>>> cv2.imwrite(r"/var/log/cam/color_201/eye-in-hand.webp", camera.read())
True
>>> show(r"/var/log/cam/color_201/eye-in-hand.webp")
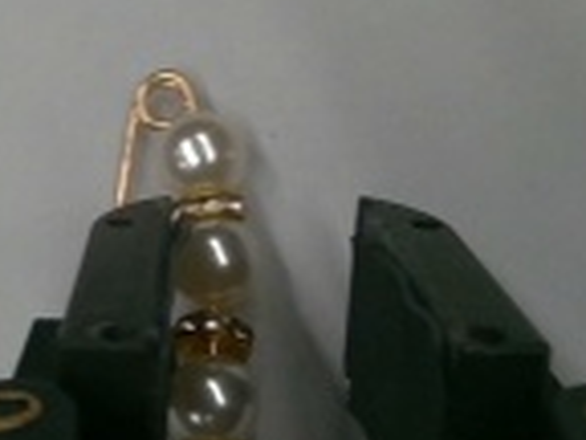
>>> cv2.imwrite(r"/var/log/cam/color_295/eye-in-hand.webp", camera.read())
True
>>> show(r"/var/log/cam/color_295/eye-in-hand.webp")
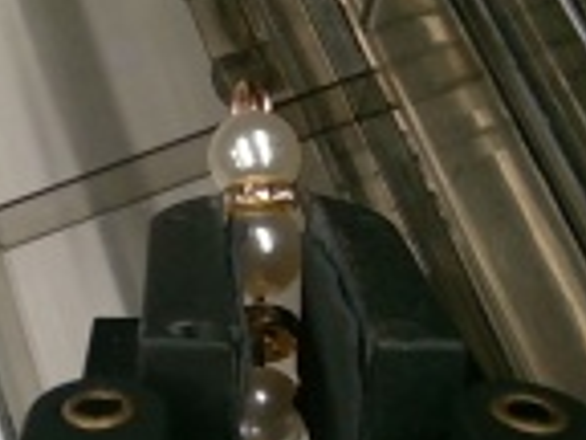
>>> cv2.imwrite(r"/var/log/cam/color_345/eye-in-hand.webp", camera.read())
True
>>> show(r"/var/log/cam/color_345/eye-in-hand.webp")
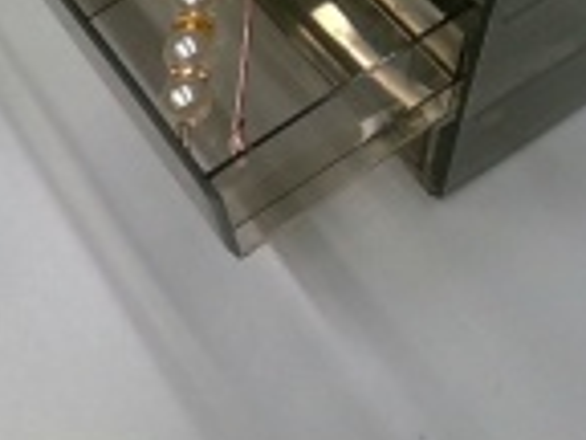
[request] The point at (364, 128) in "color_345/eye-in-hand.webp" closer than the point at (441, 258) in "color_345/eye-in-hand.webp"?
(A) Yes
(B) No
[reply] (A) Yes
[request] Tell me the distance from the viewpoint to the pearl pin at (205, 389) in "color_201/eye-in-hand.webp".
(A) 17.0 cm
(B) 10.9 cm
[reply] (B) 10.9 cm
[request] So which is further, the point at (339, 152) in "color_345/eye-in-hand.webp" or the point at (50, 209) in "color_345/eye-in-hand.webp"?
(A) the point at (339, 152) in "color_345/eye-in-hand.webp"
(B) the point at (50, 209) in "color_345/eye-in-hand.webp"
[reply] (B) the point at (50, 209) in "color_345/eye-in-hand.webp"
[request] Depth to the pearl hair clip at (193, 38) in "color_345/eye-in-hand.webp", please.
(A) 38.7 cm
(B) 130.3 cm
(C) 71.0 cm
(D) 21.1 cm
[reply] (D) 21.1 cm
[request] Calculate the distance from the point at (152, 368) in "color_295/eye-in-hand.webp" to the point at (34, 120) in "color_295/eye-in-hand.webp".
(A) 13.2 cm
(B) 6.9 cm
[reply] (A) 13.2 cm
